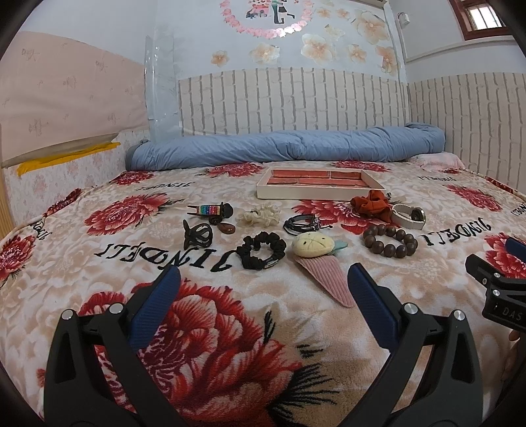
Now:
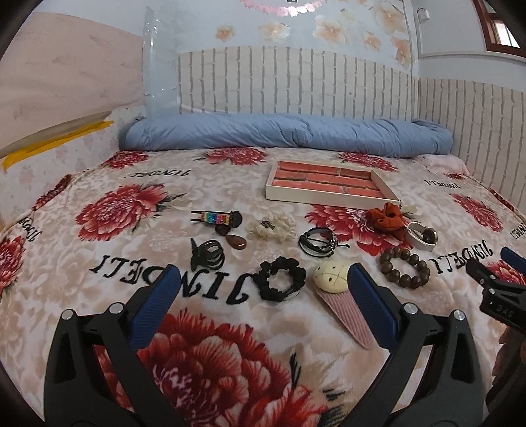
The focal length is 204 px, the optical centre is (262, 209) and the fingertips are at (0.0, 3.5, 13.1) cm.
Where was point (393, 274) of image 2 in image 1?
[376, 245]
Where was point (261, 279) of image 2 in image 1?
[244, 250]
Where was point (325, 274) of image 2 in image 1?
[300, 240]
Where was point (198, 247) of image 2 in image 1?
[190, 229]
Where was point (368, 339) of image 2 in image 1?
[347, 298]
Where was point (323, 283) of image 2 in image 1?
[299, 248]
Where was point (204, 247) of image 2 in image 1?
[195, 228]
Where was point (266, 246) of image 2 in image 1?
[253, 230]
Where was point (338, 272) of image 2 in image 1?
[313, 237]
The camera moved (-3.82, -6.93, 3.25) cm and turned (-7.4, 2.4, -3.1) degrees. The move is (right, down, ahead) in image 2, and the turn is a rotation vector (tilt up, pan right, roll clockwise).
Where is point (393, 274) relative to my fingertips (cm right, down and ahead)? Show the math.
Same point in image 1: (376, 245)
Lens distortion: too large to triangulate
Estimated depth: about 24.5 cm
Right of the camera: about 19.4 cm
Down from the camera: about 9.7 cm
From the fingertips = (right, down, depth) - fingertips = (19.4, 9.7, 24.5) - (0.0, 3.5, 13.1) = (19.4, 6.2, 11.4) cm
Would closing now pinch that exact spot? no
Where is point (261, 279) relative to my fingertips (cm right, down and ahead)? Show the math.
Same point in image 1: (244, 250)
Lens distortion: small
With the camera's turn undone = (244, 250) rotated by (7.4, -2.4, 3.1) degrees = (234, 222)
Disparity in y = 222 - 279 = -57 px
Pixels from centre = 222 - 209 = 13 px
Depth = (focal length * move down - pixels from centre * move ahead) / disparity = (204 * (-6.93) - 13 * 3.25) / (-57) = (-1413.72 - 42.25) / (-57) = -1455.97 / (-57) = 25.5 cm
Right of the camera: about -0.1 cm
Down from the camera: about 9.1 cm
From the fingertips = (right, down, depth) - fingertips = (-0.1, 9.1, 25.5) - (0.0, 3.5, 13.1) = (-0.1, 5.6, 12.4) cm
Would closing now pinch that exact spot? no
